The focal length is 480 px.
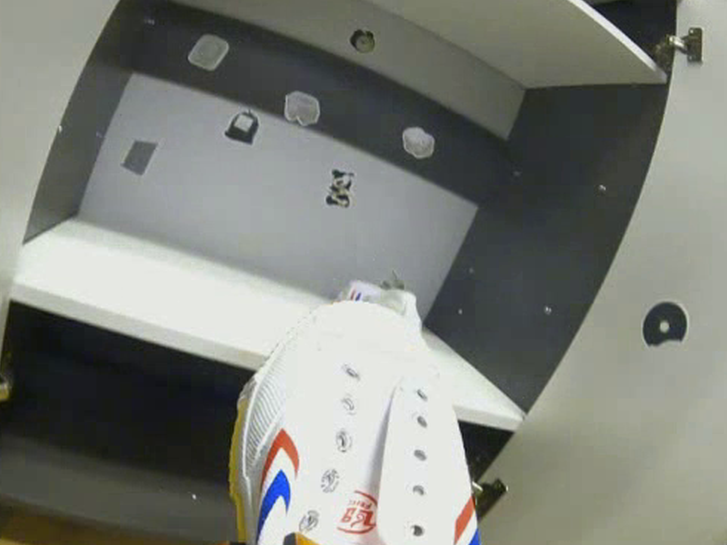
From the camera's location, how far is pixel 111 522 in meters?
0.299

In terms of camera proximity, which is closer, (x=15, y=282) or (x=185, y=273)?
(x=15, y=282)

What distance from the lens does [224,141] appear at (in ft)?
1.767

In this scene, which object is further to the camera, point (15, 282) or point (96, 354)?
point (96, 354)

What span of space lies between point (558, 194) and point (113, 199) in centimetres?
53.5

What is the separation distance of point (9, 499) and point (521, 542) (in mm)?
482

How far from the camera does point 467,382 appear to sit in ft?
1.604

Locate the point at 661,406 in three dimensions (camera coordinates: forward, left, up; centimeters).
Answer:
(31.4, -24.8, -10.9)

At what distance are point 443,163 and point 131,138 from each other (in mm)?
407

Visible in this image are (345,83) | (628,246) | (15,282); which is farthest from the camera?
(345,83)

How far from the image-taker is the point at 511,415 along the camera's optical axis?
445 mm

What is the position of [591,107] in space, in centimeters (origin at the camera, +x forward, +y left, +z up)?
(50.2, -28.8, 23.1)

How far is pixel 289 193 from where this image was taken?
1.928ft

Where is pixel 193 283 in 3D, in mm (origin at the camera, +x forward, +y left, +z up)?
(427, 161, -10)

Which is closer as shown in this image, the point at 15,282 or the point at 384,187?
the point at 15,282

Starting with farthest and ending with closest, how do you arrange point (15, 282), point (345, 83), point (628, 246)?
point (345, 83)
point (628, 246)
point (15, 282)

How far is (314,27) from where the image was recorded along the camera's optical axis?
0.510 meters

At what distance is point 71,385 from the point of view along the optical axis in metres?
0.450

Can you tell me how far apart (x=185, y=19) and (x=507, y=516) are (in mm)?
718

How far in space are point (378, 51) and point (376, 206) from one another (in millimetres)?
236

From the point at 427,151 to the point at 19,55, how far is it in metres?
0.529

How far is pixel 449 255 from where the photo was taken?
696mm

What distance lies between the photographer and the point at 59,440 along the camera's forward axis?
1.172 feet
